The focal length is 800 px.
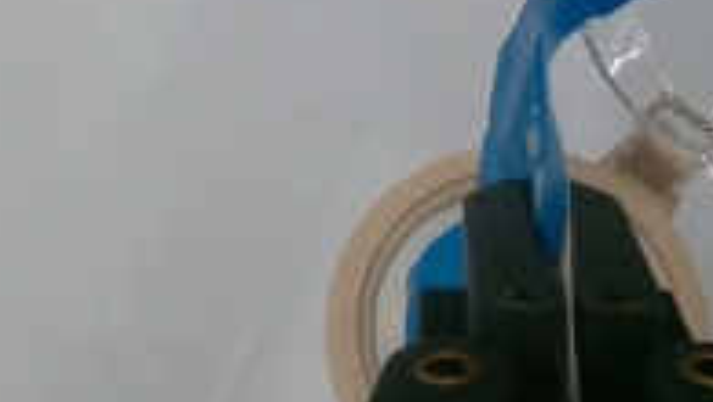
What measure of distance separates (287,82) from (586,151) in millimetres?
106

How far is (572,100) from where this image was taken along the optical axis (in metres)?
0.279

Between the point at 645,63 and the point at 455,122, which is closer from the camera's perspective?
the point at 645,63

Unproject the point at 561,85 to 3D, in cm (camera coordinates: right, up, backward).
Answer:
(7.4, 4.1, -28.1)

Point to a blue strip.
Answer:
(539, 104)

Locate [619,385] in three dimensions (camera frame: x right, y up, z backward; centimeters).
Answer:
(2.9, -2.0, -8.2)

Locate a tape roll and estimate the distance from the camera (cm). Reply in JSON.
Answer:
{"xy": [371, 283], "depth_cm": 16.2}

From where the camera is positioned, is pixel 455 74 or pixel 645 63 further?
pixel 455 74

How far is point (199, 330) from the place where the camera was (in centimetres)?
25.5

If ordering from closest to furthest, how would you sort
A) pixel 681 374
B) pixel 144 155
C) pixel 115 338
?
1. pixel 681 374
2. pixel 115 338
3. pixel 144 155

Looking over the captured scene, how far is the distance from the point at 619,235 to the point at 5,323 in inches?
8.45

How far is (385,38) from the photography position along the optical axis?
289mm

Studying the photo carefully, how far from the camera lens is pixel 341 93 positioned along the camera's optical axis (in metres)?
0.282

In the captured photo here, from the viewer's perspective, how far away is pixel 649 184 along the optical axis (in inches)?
6.65

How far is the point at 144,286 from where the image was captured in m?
0.261

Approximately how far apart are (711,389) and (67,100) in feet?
0.834

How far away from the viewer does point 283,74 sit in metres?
0.285

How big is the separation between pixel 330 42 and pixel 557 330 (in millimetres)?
219

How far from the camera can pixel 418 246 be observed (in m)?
0.170
